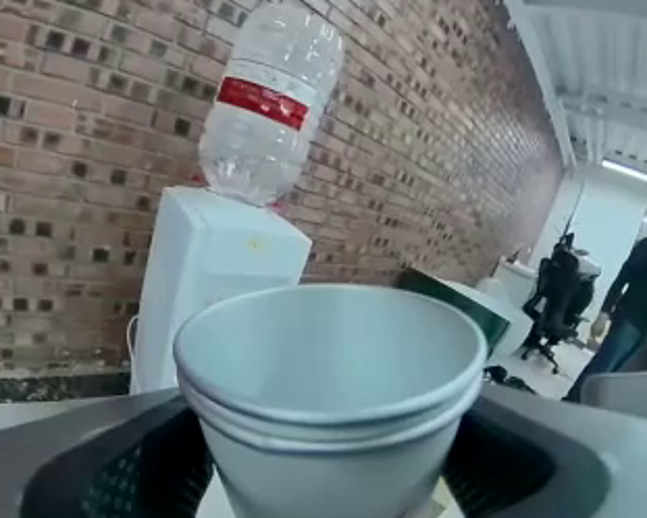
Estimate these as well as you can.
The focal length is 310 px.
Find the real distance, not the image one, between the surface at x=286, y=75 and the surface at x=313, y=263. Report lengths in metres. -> 0.905 m.
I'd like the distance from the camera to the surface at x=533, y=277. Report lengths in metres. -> 2.928 m.
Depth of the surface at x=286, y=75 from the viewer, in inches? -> 21.9 in.
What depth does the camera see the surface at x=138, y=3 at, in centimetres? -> 57.8 cm.
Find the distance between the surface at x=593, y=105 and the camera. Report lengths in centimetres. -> 233.2 cm.
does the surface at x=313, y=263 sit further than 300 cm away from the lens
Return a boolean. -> False
